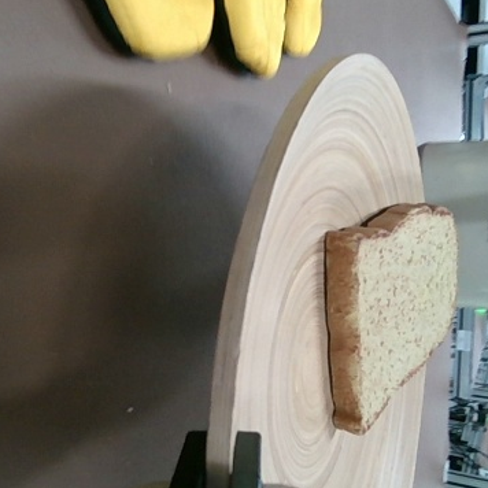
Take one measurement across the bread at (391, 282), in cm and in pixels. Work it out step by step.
Physical size ≈ 11.4 cm
Opposite edges: (391, 207), (391, 395)
Size in the image = 395 - 207 = 188 px
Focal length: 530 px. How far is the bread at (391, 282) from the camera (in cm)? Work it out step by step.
Depth = focal length · physical size / size in the image = 530 · 11.4 / 188 = 32.1 cm
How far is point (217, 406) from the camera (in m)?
0.144
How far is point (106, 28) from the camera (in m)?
0.228
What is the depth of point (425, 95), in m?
0.889
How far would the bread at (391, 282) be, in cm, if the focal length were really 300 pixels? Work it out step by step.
Depth = focal length · physical size / size in the image = 300 · 11.4 / 188 = 18.2 cm
